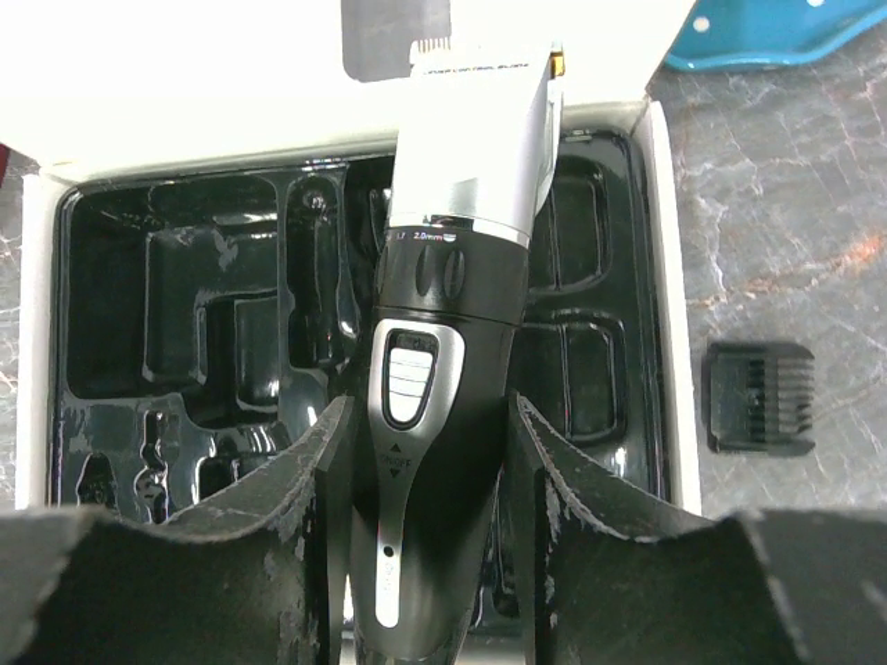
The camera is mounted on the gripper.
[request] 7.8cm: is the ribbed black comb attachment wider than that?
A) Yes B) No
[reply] B
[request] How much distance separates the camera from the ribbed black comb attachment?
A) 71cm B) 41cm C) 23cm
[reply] C
